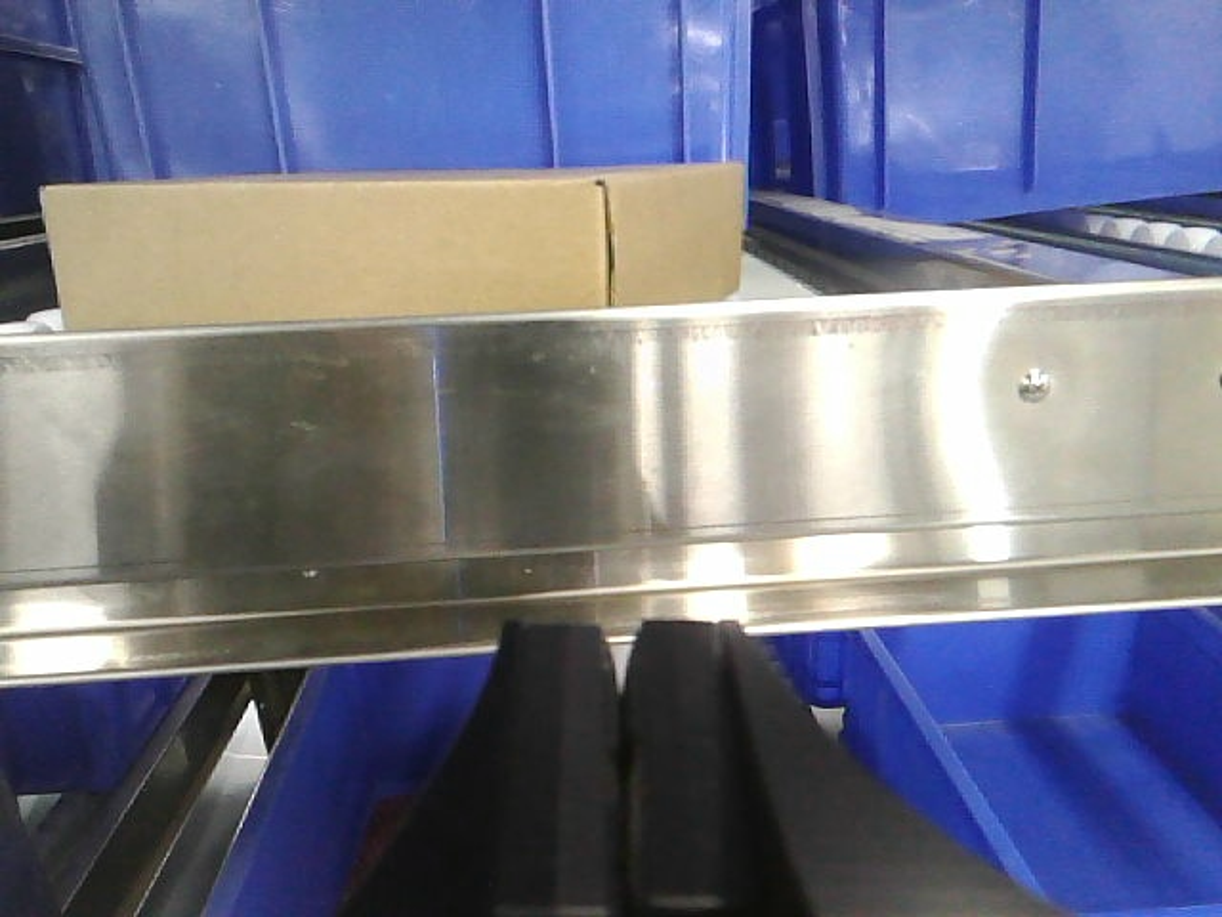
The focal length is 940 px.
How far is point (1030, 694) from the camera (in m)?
0.946
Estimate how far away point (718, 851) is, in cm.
7.6
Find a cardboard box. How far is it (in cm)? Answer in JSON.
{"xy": [392, 247], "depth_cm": 29.4}
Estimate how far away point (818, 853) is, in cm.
6.8
